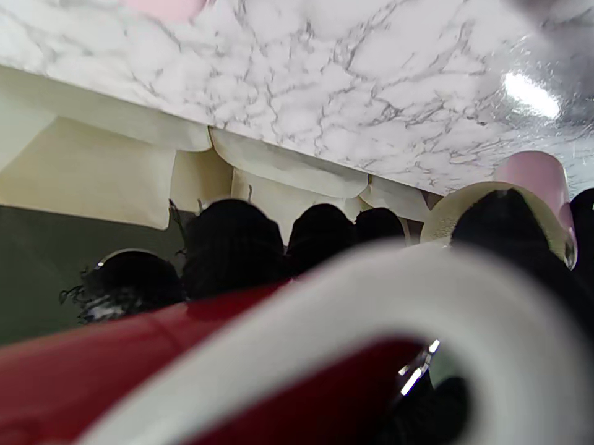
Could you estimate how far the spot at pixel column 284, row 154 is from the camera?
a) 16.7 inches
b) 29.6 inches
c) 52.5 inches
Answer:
b
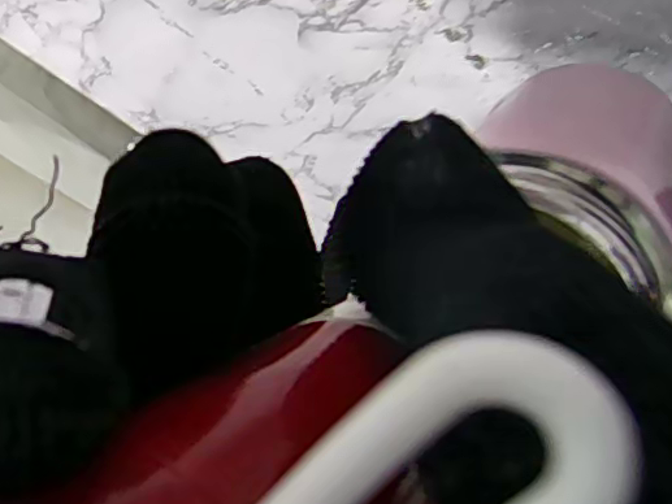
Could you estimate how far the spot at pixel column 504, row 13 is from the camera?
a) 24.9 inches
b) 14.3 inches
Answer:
b
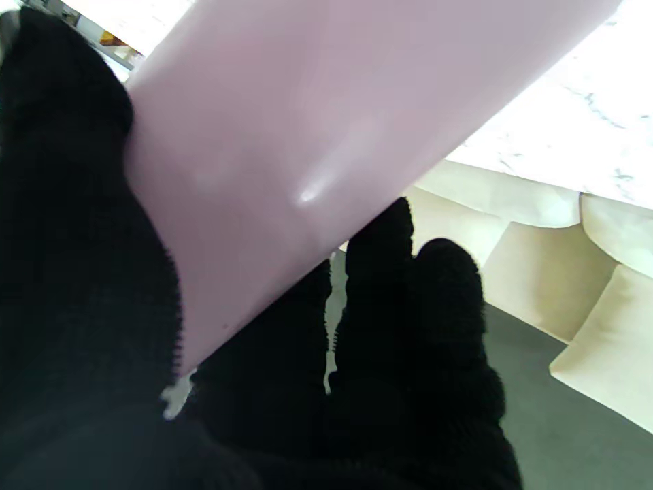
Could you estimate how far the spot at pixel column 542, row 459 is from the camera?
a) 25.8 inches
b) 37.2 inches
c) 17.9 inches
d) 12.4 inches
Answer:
c
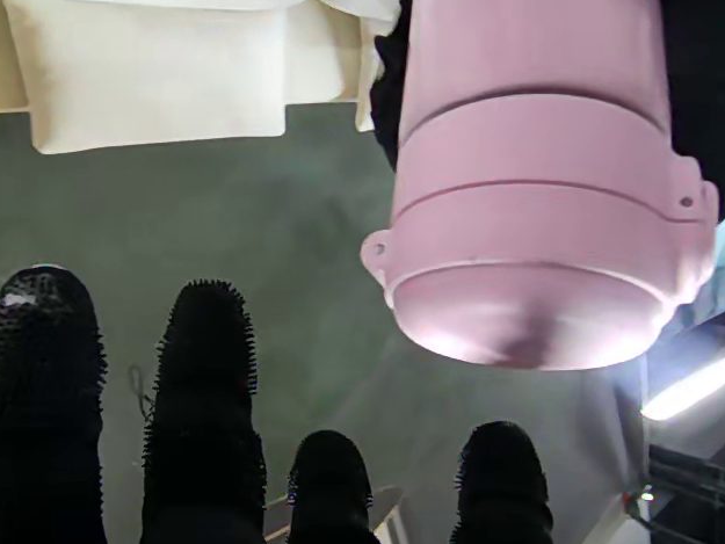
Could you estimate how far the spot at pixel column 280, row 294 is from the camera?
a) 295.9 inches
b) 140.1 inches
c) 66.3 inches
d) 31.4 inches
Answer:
d
